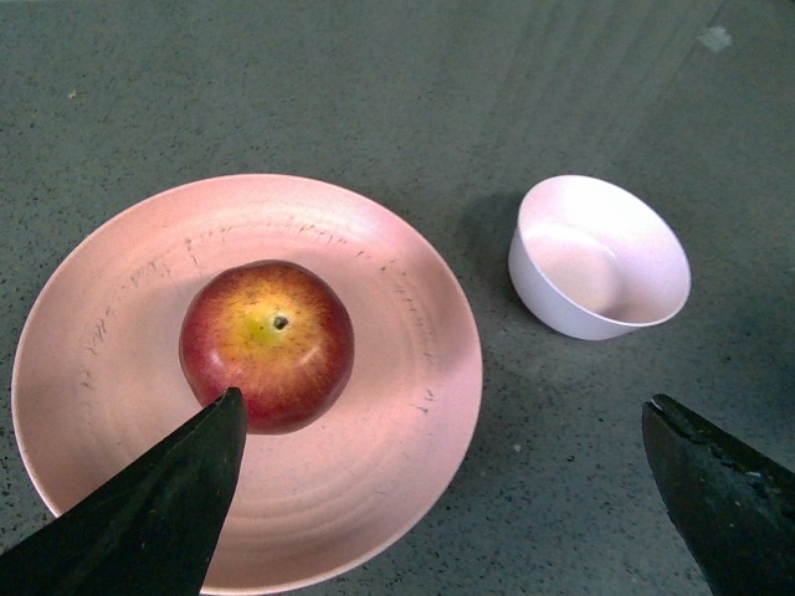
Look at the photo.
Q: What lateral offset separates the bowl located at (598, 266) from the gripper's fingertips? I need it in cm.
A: right: 13.8cm
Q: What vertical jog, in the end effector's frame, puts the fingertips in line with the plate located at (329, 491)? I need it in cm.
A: down: 12.7cm
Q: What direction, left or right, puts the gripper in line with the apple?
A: left
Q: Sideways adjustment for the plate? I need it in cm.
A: left: 4.1cm
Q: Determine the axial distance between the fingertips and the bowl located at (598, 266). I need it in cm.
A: about 24.7cm
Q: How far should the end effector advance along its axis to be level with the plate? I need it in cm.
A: about 8.4cm
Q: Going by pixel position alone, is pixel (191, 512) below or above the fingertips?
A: below
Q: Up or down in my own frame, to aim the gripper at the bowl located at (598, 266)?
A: down
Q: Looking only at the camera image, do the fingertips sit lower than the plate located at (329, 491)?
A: no
